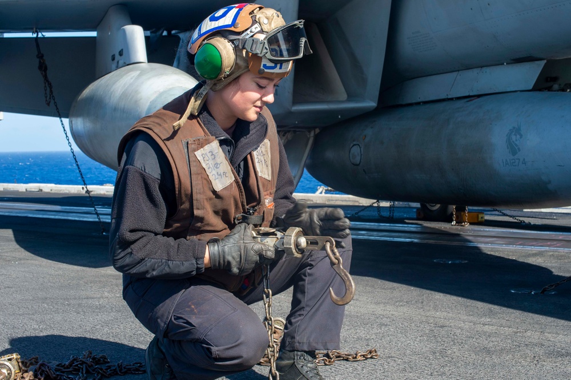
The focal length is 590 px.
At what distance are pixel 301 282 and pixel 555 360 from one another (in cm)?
137

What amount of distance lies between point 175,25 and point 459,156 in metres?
4.02

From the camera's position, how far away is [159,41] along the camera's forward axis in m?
7.90

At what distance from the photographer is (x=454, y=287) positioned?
14.8ft

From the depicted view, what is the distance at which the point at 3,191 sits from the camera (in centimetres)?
1889

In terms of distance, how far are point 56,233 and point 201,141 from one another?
6.29 metres

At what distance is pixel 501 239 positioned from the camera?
7.23m

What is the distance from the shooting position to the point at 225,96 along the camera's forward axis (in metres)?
2.38

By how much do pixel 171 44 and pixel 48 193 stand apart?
493 inches

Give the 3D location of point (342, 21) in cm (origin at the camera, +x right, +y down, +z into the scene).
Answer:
(61, -181, 632)

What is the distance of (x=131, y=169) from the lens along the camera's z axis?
2127 mm

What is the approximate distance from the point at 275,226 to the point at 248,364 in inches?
29.0

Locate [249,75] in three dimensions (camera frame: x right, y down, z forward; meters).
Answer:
(-0.14, -0.46, 2.34)

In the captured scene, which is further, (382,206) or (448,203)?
(382,206)

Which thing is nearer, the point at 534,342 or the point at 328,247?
the point at 328,247

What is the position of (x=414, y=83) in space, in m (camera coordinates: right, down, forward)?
(1.40, -1.15, 6.37)

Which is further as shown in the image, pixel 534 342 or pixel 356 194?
pixel 356 194

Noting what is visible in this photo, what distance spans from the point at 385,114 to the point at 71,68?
446 centimetres

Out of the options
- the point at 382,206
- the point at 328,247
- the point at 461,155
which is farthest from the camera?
the point at 382,206

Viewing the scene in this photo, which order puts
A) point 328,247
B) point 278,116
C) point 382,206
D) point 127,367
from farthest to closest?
point 382,206, point 278,116, point 127,367, point 328,247

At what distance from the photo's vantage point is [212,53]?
222 cm

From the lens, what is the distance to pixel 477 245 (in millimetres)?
6652

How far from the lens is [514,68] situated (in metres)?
5.41
